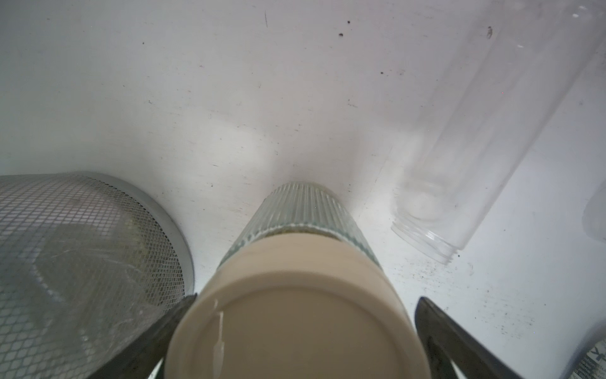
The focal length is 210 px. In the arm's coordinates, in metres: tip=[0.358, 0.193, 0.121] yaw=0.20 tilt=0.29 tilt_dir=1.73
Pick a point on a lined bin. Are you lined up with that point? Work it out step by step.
Lined bin: pixel (82, 245)
Spot straight below the gripper: (305, 222)
Gap right in the picture ≈ -0.136 m
Gap up in the picture ≈ 0.011 m, ignoring height (the point only appears below the landing spot because of the viewpoint)
Picture right, in the arm's axes = (cos(yaw), sin(yaw)) = (cos(0.20), sin(0.20)) = (0.980, 0.199)
Picture up, in the arm's axes = (-sin(yaw), cos(yaw)) = (-0.199, 0.980)
Move = gap right · picture right + gap up · picture up = -0.136 · (0.980, 0.199) + 0.011 · (-0.199, 0.980) = (-0.135, -0.016) m
Target = tip + move = (0.358, 0.193) + (-0.135, -0.016) = (0.223, 0.177) m
Length of the move = √((-0.135)² + (-0.016)²) = 0.136 m
Lined up (within 0.02 m)? 0.136 ≥ 0.02, so no
